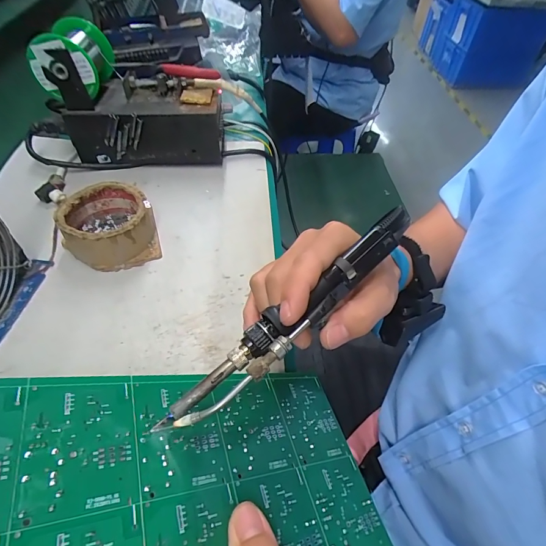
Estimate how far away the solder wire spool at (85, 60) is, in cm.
39.2
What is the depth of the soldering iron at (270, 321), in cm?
21.6
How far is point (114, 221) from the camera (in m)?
0.330
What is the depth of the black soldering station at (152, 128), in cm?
44.5
